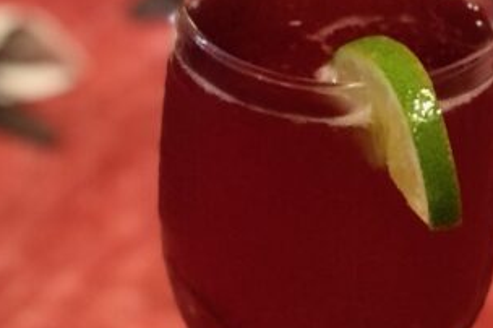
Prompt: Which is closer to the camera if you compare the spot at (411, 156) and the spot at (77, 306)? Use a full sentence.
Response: Measured from the camera, the closer of the spot at (411, 156) and the spot at (77, 306) is the spot at (411, 156).

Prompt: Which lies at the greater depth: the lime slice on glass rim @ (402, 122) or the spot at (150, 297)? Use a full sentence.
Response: Of the lime slice on glass rim @ (402, 122) and the spot at (150, 297), the camera is farther from the spot at (150, 297).

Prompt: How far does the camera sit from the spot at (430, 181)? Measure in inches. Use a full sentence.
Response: The distance between the lens and the spot at (430, 181) is 25.1in.

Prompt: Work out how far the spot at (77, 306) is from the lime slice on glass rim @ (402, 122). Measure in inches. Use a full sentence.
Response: The Euclidean distance from the spot at (77, 306) to the lime slice on glass rim @ (402, 122) measures 9.7in.

